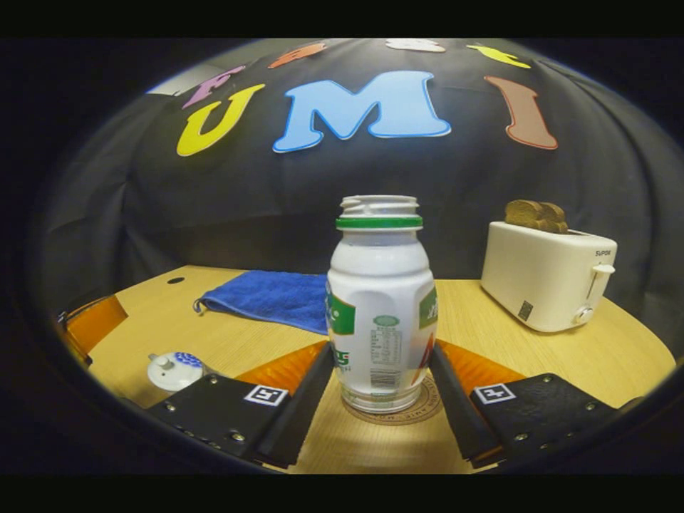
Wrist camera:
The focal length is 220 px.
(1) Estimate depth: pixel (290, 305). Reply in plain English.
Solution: Its depth is about 0.293 metres.
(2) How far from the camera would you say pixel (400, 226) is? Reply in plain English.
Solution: It's 0.090 metres away.
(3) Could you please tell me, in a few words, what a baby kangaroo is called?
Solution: A joey
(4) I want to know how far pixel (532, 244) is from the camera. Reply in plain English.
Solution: About 0.185 metres from the camera.
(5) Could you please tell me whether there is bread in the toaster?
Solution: Yes, slices of bread are sticking out of the top of the toaster.
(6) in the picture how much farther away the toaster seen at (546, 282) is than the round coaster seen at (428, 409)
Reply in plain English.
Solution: The gap is 0.041 metres.
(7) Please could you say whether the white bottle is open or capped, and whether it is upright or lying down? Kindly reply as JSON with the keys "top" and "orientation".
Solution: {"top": "open", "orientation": "upright"}
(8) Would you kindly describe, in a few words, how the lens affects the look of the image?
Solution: Wide fisheye distortion with dark corners
